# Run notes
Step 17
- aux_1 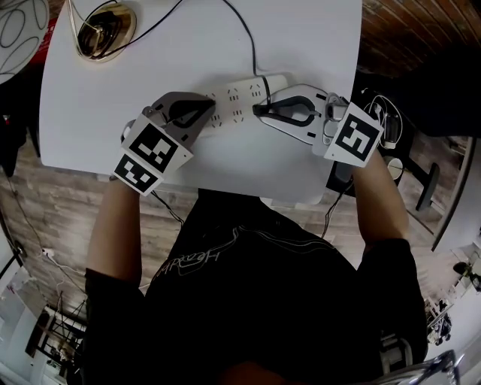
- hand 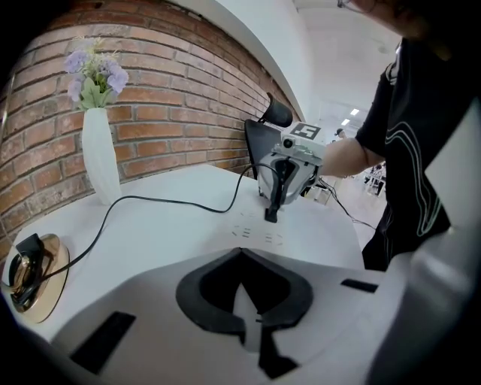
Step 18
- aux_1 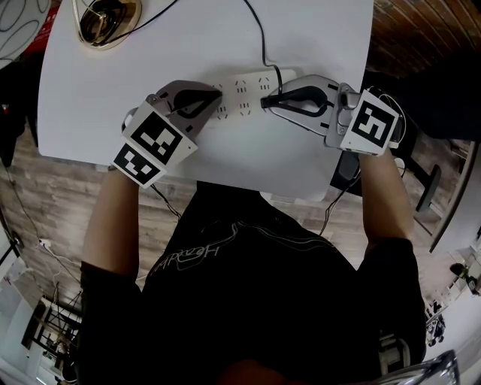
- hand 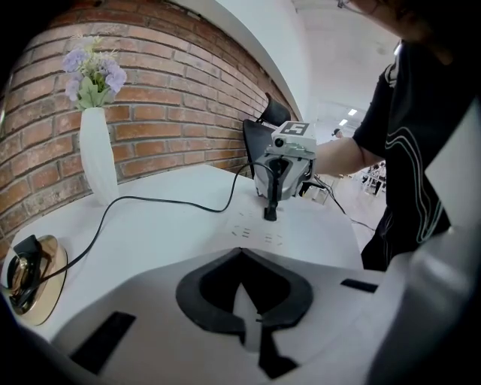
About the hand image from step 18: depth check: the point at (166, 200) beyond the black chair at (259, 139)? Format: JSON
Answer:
{"result": false}
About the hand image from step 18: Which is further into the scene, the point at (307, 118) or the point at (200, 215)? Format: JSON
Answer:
{"result": "point at (307, 118)"}
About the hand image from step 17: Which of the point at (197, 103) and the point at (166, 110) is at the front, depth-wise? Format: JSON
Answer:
{"result": "point at (166, 110)"}
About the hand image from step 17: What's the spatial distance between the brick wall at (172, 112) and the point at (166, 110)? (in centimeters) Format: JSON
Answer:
{"result_cm": 2.4}
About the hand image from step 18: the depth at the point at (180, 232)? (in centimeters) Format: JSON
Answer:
{"result_cm": 15.7}
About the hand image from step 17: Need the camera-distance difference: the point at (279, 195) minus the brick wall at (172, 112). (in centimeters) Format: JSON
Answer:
{"result_cm": -16.8}
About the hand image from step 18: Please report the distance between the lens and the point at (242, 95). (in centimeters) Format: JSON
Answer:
{"result_cm": 56.4}
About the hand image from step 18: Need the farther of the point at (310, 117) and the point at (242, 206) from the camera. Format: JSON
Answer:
{"result": "point at (310, 117)"}
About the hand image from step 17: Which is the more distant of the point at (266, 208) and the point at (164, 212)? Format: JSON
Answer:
{"result": "point at (266, 208)"}
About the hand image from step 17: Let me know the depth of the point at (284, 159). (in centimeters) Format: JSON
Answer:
{"result_cm": 20.0}
